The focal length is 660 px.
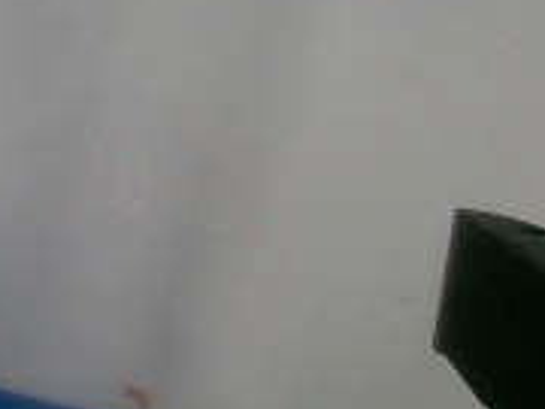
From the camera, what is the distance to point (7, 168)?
21.7 centimetres

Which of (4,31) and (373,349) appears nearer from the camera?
(4,31)

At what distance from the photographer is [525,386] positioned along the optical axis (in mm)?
91

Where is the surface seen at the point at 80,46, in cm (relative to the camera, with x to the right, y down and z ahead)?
(-6.5, -5.4, 21.6)

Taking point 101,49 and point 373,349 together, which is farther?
point 373,349

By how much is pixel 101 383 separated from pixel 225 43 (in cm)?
12.7

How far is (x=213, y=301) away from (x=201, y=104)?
0.068 m

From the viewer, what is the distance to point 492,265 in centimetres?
9.8

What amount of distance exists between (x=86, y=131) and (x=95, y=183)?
0.018m

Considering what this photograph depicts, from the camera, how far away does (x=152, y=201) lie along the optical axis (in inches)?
8.84

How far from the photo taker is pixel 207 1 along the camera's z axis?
0.220 metres

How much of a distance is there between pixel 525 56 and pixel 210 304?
0.133m

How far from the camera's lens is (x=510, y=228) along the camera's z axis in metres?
0.099

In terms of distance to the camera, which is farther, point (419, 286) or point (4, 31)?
point (419, 286)

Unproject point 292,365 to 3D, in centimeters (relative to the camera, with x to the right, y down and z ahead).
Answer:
(0.6, 5.7, 23.6)

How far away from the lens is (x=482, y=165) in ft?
0.779

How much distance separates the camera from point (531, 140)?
0.239 metres

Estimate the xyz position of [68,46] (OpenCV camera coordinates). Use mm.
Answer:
(-69, -54, 216)

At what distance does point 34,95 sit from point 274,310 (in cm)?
11.2

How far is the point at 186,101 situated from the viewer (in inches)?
8.77

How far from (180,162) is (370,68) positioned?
0.231 feet
